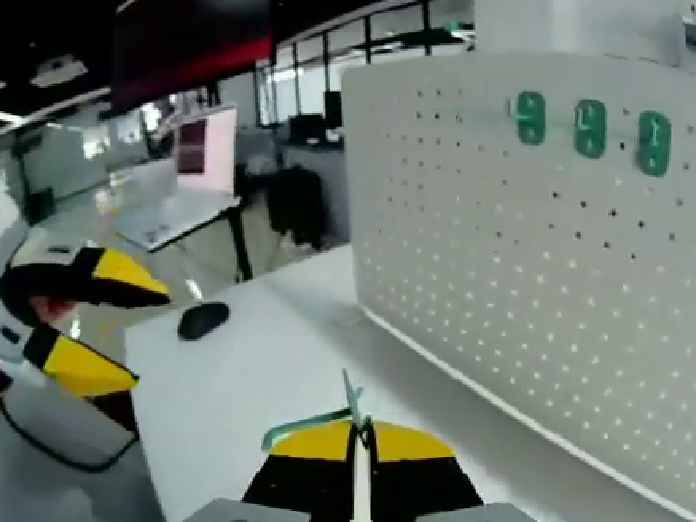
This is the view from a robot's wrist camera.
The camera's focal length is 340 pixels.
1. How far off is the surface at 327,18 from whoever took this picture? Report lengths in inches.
142.2
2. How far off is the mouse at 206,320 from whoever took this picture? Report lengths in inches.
20.5
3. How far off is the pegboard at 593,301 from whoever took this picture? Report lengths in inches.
8.8
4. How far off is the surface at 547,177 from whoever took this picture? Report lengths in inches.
9.1
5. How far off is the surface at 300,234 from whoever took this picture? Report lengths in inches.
111.7
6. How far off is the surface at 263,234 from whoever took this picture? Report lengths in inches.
121.3
